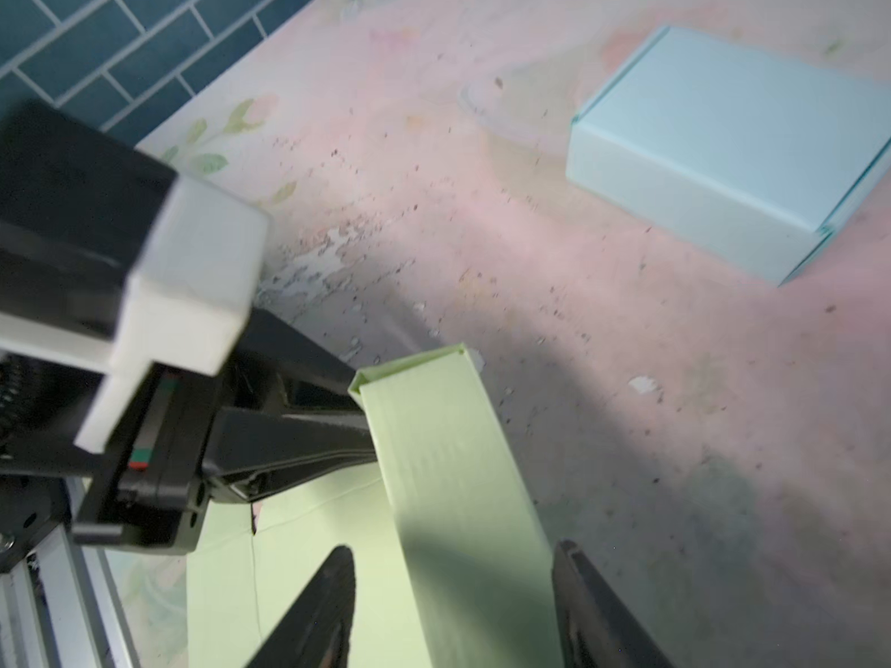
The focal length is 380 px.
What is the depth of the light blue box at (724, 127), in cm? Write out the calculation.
Physical size: about 15.1 cm
Edges: (616, 73), (864, 197)
Size in pixels = sqrt((864 - 616)^2 + (197 - 73)^2) = 277 px
Depth = focal length * physical size / size in pixels = 380 * 15.1 / 277 = 20.7 cm
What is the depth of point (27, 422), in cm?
12.2
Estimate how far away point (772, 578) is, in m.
0.171
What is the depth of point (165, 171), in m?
0.081
